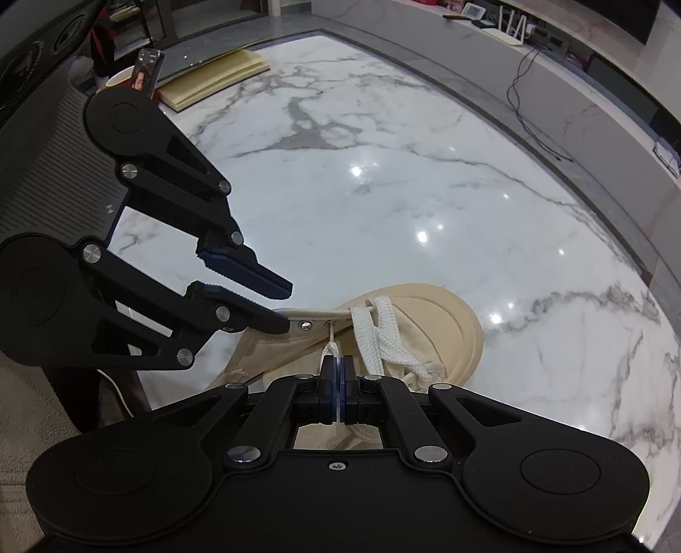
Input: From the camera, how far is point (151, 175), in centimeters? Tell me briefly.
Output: Point (151, 175) appears at a camera distance of 11.1 cm.
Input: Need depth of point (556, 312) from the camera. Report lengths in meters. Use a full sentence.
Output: In this image, the depth of point (556, 312) is roughly 0.283 m.
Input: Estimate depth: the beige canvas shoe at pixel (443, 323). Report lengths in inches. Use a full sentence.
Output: Relative to the camera, the beige canvas shoe at pixel (443, 323) sits at a depth of 8.3 in.
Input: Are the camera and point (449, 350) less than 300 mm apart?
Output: yes
